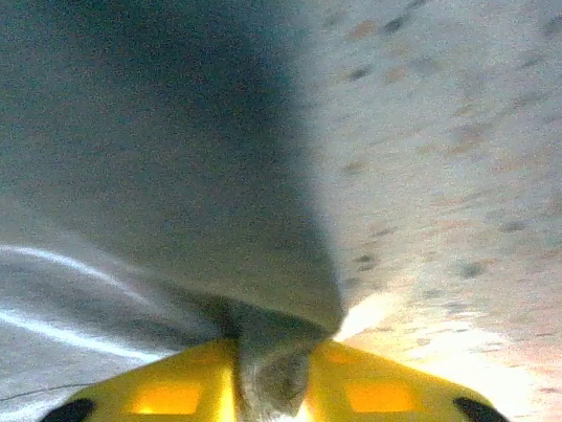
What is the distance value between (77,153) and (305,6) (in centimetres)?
4.0

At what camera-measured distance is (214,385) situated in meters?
0.068

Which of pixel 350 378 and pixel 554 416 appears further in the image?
pixel 554 416

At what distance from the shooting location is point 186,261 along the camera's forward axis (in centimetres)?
7.6

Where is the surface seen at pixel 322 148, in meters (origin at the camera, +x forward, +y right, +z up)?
(0.058, 0.006, 0.009)

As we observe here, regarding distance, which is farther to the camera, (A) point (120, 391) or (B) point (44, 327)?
(B) point (44, 327)

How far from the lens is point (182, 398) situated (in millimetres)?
71

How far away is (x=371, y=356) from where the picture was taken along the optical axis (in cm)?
7.9

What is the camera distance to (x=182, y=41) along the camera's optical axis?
0.050 m

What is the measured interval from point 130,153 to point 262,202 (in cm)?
2.2

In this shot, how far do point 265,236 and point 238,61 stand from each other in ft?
0.099

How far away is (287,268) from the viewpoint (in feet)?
0.246

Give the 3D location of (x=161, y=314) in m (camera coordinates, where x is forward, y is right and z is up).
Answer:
(0.087, -0.026, -0.022)

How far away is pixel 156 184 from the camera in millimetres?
64

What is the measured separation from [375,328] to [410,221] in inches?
1.16

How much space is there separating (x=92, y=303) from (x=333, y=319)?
0.169 ft

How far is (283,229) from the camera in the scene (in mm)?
69

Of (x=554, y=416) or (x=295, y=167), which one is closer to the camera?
(x=295, y=167)

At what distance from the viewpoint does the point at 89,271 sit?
81mm

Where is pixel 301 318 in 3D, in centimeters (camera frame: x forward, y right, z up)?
(8.3, 0.4, -2.2)
